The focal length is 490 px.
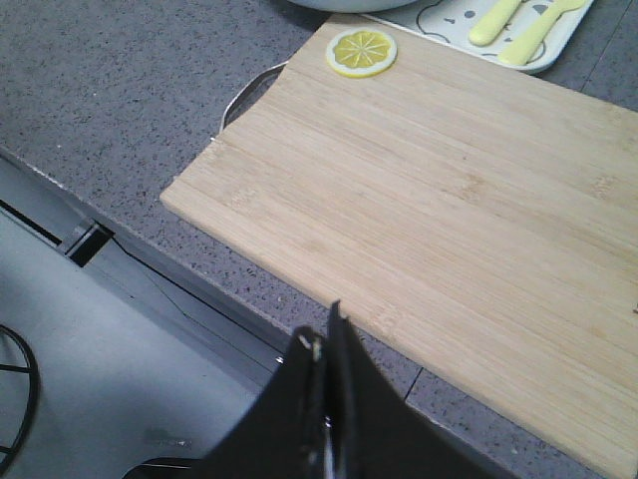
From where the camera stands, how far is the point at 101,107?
0.431 m

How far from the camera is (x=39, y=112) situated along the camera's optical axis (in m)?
0.437

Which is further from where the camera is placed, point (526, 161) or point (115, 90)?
point (115, 90)

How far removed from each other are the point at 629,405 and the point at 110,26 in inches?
20.46

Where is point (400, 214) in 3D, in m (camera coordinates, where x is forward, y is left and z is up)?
(0.331, -0.057, 0.009)

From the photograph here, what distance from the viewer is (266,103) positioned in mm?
394

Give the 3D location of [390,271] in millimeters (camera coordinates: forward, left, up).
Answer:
(310, -47, -28)

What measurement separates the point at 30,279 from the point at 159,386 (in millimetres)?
489

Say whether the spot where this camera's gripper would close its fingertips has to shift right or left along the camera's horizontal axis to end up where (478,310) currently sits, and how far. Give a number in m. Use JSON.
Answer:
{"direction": "right", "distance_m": 0.093}

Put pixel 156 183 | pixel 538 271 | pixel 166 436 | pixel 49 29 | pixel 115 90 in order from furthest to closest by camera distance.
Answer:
pixel 166 436
pixel 49 29
pixel 115 90
pixel 156 183
pixel 538 271

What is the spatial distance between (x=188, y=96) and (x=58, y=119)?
0.378ft

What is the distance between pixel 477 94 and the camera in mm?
377

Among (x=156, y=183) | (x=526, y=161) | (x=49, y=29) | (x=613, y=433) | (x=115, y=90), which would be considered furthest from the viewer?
(x=49, y=29)

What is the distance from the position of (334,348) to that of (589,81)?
39.2cm

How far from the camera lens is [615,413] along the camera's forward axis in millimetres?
257

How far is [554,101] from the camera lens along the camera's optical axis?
1.201 feet

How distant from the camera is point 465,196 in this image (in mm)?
332

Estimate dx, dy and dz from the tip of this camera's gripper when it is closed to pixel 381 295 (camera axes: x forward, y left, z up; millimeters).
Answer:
(187, -37, -10)

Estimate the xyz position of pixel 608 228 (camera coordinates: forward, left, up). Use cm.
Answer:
(31.0, -18.3, 0.0)

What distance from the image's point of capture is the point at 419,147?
357 mm

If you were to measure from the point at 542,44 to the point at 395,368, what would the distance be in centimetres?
29.9

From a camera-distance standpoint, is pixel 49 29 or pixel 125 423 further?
pixel 125 423

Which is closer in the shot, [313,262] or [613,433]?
[613,433]

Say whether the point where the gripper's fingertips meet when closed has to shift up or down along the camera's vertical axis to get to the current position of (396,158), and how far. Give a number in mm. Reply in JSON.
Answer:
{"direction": "up", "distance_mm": 82}

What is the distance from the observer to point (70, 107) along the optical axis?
1.427 feet

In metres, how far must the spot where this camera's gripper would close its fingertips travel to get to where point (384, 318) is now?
0.185

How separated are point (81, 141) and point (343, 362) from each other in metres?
0.392
